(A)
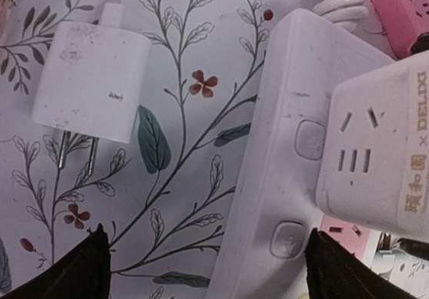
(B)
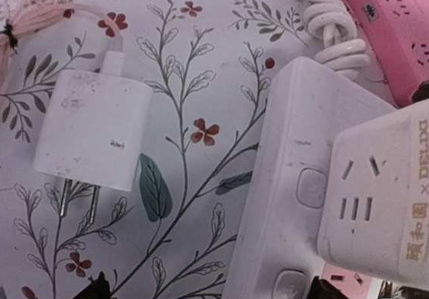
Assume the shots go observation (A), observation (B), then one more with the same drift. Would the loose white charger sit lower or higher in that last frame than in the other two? lower
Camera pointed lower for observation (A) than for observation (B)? yes
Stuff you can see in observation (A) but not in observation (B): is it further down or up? down
